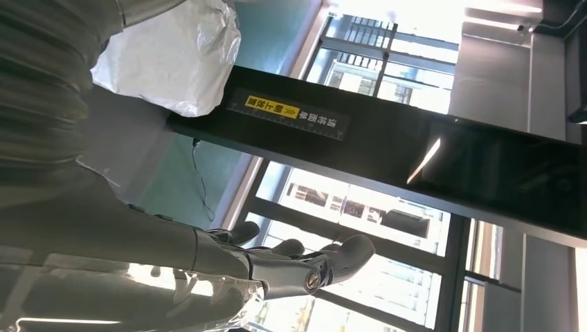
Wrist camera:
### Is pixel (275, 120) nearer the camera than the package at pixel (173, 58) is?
no

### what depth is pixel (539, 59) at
Depth: 298.4 centimetres.

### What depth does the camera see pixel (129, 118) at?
Looks like 41.3 centimetres.

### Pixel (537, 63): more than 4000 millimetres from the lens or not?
no

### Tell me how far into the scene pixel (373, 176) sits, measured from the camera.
Maybe 43.6 centimetres.

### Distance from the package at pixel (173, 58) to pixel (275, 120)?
About 17.4 centimetres apart.

